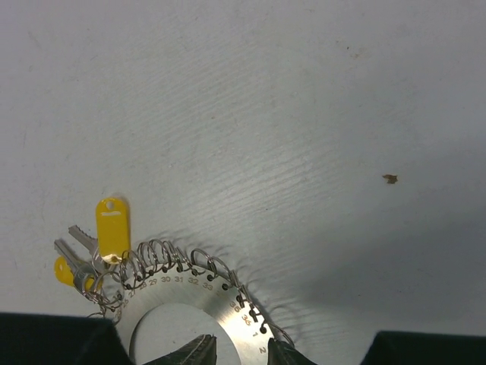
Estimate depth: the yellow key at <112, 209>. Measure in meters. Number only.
0.205
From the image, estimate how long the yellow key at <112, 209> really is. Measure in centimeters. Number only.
4.7
